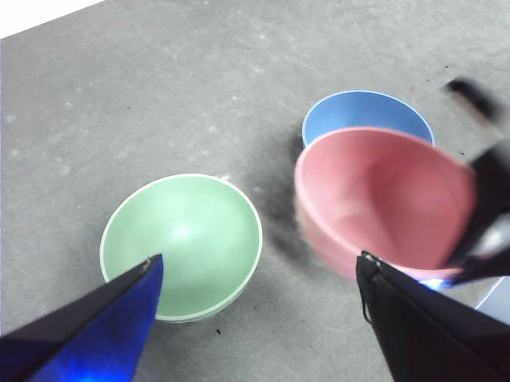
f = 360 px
1. how far left or right do the fingers have to go to be in line with the green bowl @ (195,219)
It comes to 0.074 metres left.
2. vertical distance from gripper axis to the blue bowl @ (355,107) (end-effector frame)?
That's 0.007 metres up, gripper frame.
3. Would a 0.2 metres advance of the TCP along its approach vector fall short of the blue bowl @ (355,107)?
yes
4. How far must I translate sideways so my jaws align with the blue bowl @ (355,107)?
About 0.126 metres right, I think.
5. How far must the end effector move forward until its tips are level with the green bowl @ (195,219)?
0.257 metres ahead.
